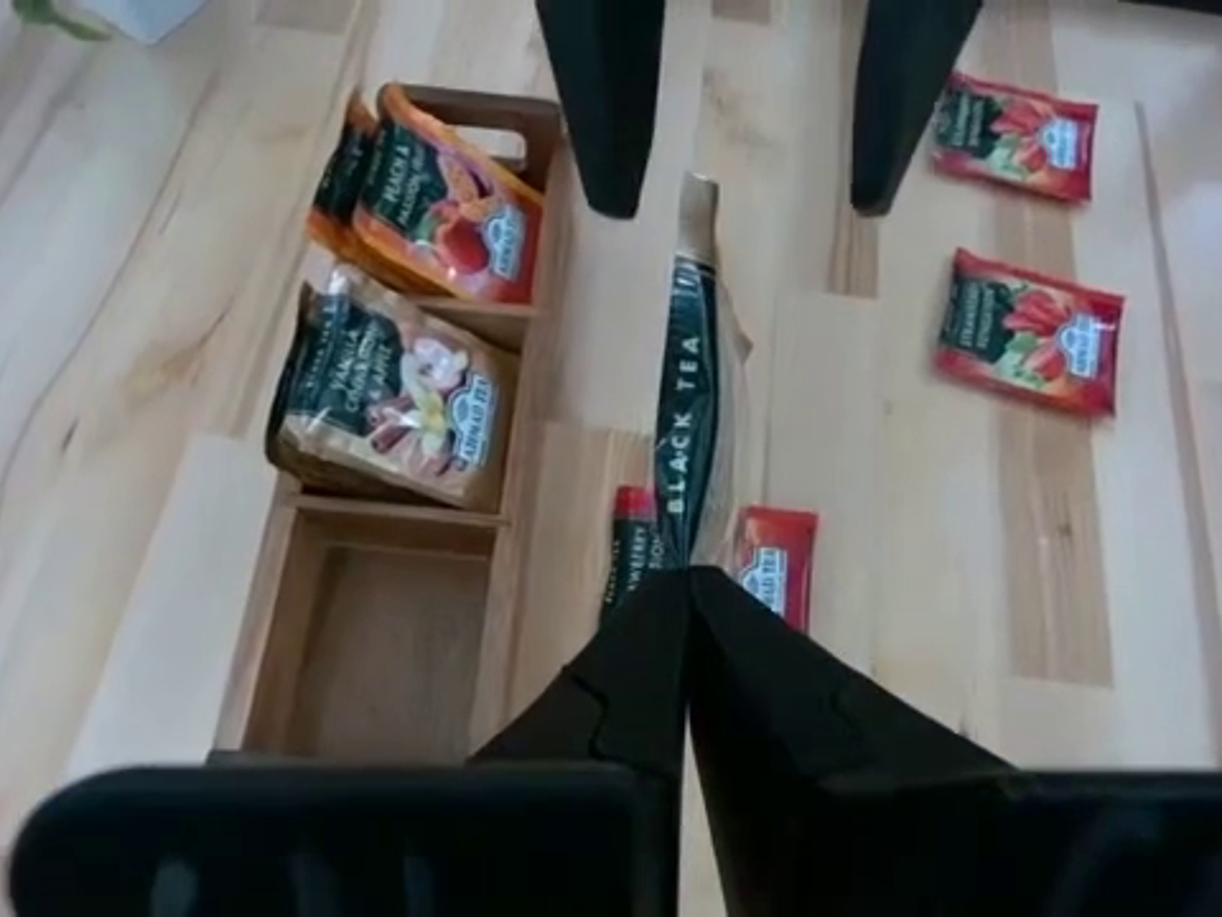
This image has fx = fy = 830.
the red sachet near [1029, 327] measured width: 7.3 cm
